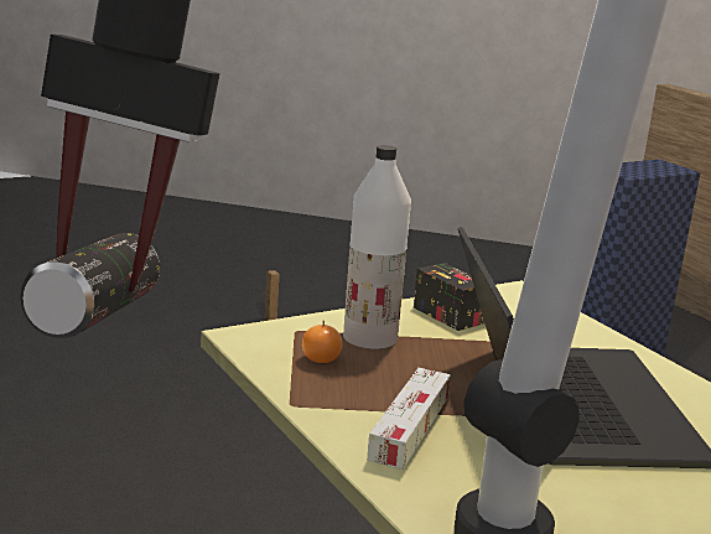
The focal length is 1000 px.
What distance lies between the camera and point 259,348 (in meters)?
1.530

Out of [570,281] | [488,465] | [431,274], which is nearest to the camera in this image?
[570,281]

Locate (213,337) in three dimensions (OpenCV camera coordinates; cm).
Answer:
(-22.1, 11.0, 155.6)

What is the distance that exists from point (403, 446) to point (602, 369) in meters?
0.441

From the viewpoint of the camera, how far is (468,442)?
4.292 feet

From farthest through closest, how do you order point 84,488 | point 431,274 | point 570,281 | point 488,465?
point 84,488
point 431,274
point 488,465
point 570,281

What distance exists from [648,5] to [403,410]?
1.985ft

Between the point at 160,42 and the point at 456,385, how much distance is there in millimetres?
897

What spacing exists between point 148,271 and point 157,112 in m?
0.136

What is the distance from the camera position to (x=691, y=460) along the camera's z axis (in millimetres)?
1285

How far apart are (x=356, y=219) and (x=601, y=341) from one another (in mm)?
473

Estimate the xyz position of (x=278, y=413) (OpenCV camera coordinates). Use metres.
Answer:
(-0.106, 0.199, 1.360)

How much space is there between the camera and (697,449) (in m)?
1.313

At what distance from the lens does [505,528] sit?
1.073m

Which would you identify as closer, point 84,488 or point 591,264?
point 591,264

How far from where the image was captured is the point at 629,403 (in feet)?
4.668

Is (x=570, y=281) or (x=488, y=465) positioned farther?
(x=488, y=465)

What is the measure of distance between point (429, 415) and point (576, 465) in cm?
19.8

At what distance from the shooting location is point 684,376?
1551 millimetres

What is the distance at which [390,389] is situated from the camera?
4.703 feet

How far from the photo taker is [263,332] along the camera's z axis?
1587 mm

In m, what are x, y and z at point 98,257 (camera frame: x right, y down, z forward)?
(-0.182, -0.007, 0.706)
